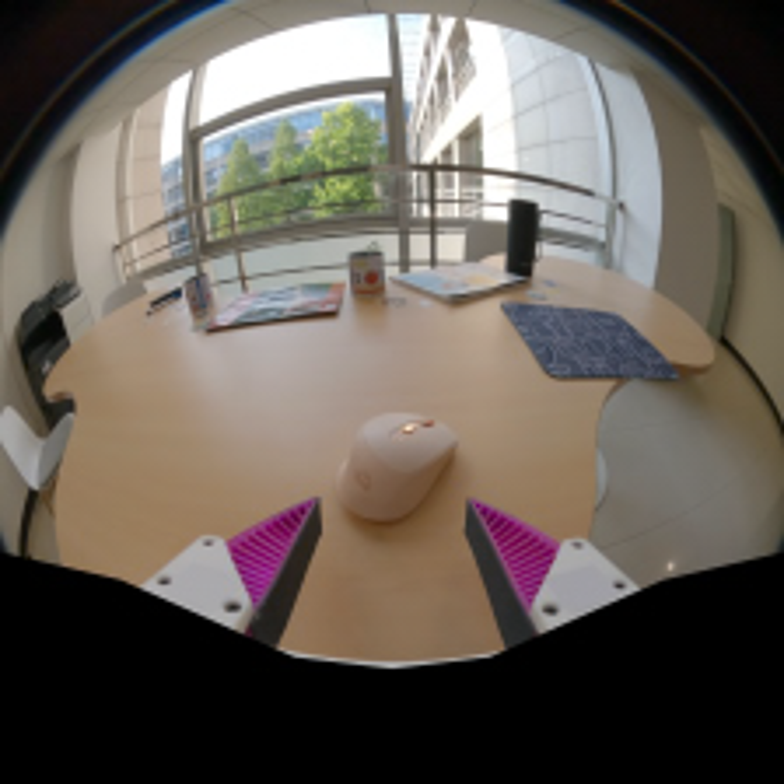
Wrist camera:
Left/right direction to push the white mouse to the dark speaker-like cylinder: right.
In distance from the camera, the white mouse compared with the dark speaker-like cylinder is closer.
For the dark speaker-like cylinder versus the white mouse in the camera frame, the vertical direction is up.
